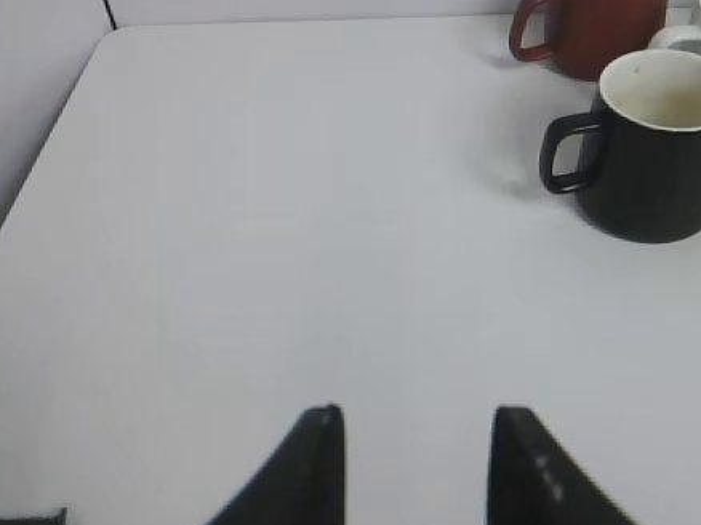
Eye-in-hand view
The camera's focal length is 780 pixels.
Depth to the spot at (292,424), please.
approx. 40.6 cm
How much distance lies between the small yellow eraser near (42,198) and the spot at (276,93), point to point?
not found
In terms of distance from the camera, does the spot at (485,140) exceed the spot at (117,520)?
yes
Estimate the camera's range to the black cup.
approx. 42.7 cm
